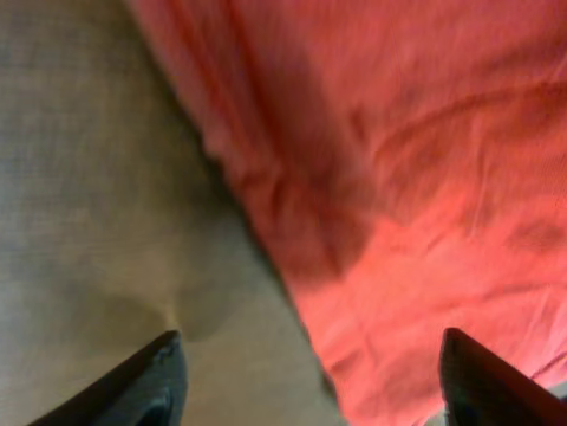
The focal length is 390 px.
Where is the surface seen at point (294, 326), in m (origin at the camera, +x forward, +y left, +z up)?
(0.117, -0.004, -0.034)

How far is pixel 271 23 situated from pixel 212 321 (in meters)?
0.075

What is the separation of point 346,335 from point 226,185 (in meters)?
0.069

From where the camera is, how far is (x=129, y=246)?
8.6cm

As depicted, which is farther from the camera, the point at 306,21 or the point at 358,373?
the point at 358,373

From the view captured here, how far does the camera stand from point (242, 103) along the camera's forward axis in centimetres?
7.7

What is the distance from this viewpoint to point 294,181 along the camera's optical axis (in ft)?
0.296

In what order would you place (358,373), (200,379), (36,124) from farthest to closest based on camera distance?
(358,373) > (200,379) > (36,124)

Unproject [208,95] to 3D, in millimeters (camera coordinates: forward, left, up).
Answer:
(74, 14, 22)

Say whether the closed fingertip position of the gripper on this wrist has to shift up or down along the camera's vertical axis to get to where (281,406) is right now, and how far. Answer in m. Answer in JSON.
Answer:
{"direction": "down", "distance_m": 0.036}

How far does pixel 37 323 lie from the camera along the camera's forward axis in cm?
8.9

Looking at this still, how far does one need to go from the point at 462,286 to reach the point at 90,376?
11.8 centimetres

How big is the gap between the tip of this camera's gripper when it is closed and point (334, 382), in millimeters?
52

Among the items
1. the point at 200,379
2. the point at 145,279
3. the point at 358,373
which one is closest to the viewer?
the point at 145,279

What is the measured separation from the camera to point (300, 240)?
0.327 feet

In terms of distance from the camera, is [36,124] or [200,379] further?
[200,379]

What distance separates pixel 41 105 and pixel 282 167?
0.046 metres

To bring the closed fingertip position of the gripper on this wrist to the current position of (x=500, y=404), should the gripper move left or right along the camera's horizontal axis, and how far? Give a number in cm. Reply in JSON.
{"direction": "right", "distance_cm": 3.0}

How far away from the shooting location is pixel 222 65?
0.072 metres

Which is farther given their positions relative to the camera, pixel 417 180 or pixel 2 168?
pixel 417 180

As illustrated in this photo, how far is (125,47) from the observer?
0.218ft

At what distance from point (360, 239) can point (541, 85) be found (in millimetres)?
65

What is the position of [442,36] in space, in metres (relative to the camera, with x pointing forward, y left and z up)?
(0.082, -0.035, 0.039)

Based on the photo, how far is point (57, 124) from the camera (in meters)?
0.069

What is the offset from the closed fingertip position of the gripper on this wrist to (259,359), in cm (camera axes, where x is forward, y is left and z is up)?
(2.5, 1.4, -1.1)

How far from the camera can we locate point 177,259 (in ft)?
0.300

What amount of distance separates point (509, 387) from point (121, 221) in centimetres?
8.0
